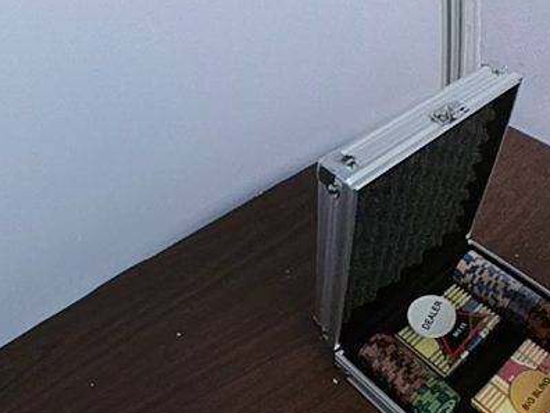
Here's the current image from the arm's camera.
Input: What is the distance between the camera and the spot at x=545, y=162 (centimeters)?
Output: Roughly 62.5 centimeters.
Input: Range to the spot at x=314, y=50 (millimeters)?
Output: Roughly 622 millimeters.
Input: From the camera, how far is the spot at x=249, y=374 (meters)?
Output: Roughly 0.439 meters.
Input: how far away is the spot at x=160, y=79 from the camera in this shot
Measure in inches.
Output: Roughly 20.0 inches.
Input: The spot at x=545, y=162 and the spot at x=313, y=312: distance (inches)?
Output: Roughly 17.0 inches.
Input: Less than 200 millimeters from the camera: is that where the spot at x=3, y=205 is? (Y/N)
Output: N.
